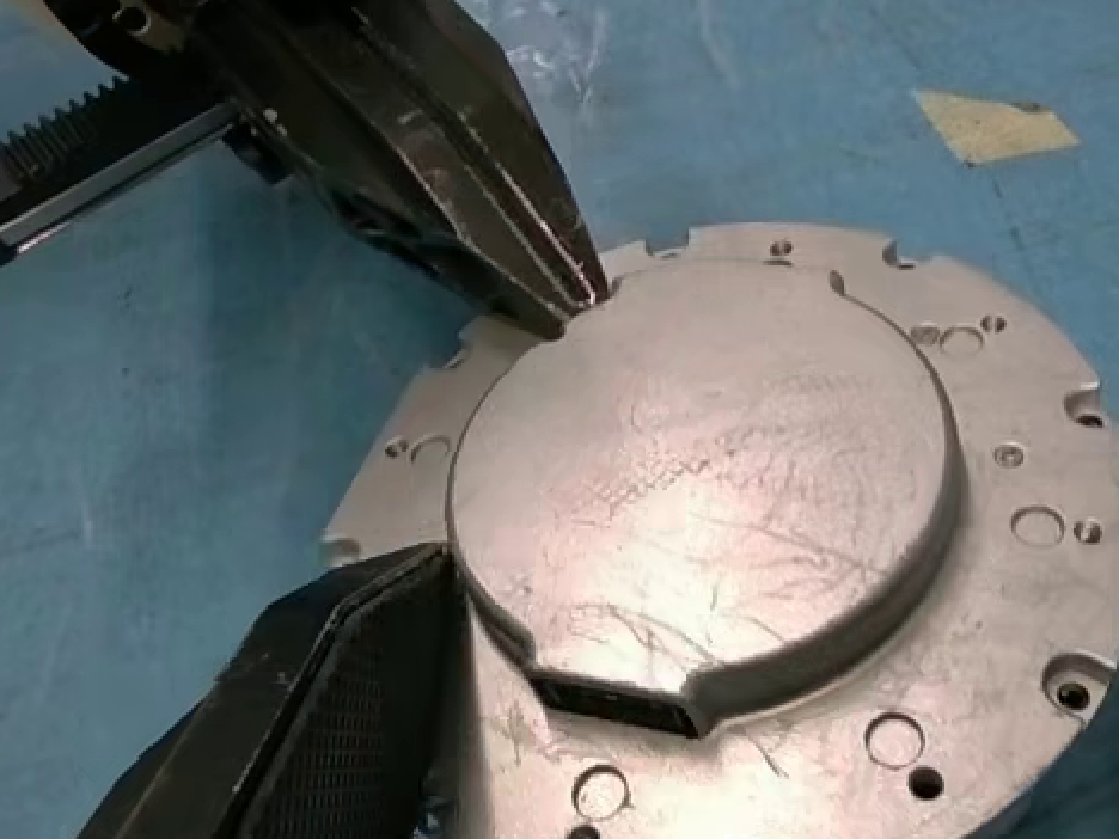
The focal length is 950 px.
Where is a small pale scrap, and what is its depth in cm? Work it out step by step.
Location: (981, 130)
Edge pixels: (934, 125), (1077, 143)
Apparent size = √((1077 - 934)² + (143 - 125)²) = 144 px
Physical size ≈ 2.8 cm
Depth = focal length × physical size / apparent size = 950 × 2.8 / 144 = 18.5 cm
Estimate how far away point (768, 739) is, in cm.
8.2
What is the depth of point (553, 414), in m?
0.102
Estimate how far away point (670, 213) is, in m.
0.190
